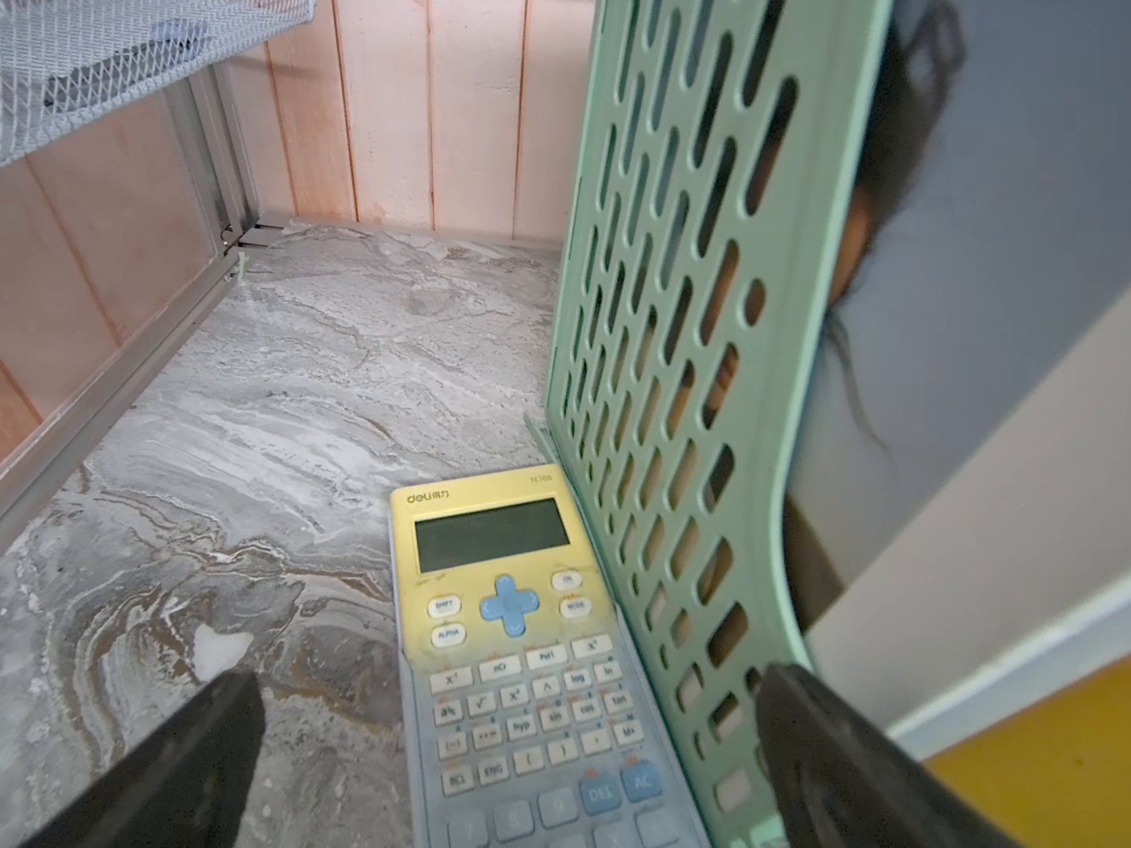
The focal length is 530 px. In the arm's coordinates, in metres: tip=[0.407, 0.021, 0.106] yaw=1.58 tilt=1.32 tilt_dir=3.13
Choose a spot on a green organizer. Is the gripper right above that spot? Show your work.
Green organizer: at (698, 247)
Spot straight below the gripper: (494, 813)
Gap right in the image ~ 0.045 m
Gap up in the image ~ 0.080 m
Image right, in the arm's axes = (cos(yaw), sin(yaw)) = (cos(1.58), sin(1.58)) = (-0.009, 1.000)
Image up, in the arm's axes = (-sin(yaw), cos(yaw)) = (-1.000, -0.009)
Move = gap right * image right + gap up * image up = 0.045 * (-0.009, 1.000) + 0.080 * (-1.000, -0.009) = (-0.080, 0.044) m
Goal = tip + move = (0.407, 0.021) + (-0.080, 0.044) = (0.327, 0.065) m
Distance to move = sqrt((-0.080)**2 + 0.044**2) = 0.091 m
Lined up (within 0.02 m)? 0.091 >= 0.02, so no
